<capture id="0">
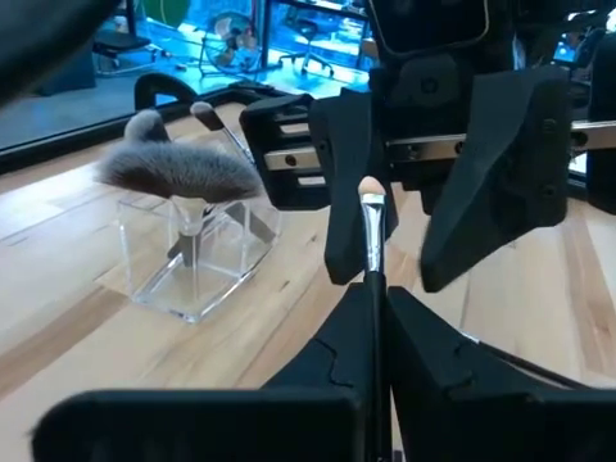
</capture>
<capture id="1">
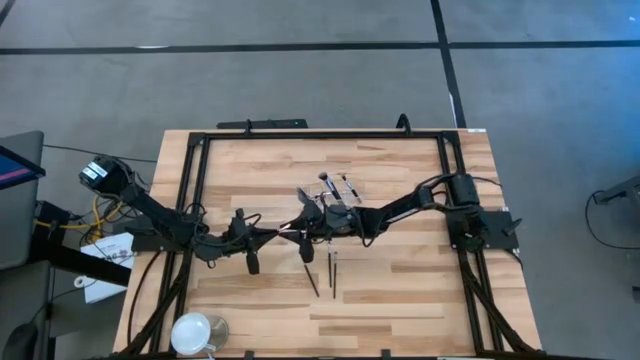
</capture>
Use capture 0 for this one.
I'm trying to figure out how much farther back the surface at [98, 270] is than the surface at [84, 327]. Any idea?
0.049 metres
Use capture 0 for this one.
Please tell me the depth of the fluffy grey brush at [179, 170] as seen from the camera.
0.209 metres
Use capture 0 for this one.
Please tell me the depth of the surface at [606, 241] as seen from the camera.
0.472 metres
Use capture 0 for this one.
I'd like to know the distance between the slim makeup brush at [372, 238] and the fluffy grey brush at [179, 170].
0.128 metres
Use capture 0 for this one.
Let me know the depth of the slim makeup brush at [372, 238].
0.114 metres
